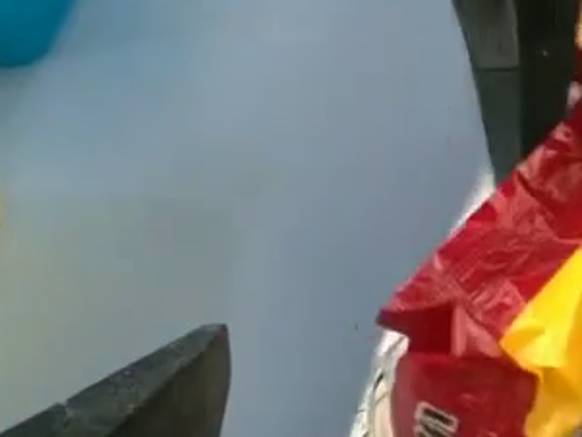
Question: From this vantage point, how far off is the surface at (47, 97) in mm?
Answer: 281

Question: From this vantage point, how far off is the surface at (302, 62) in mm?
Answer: 280

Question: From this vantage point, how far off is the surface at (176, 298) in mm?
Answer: 231

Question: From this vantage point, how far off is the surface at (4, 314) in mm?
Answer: 233

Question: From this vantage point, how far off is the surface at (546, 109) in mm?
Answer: 111

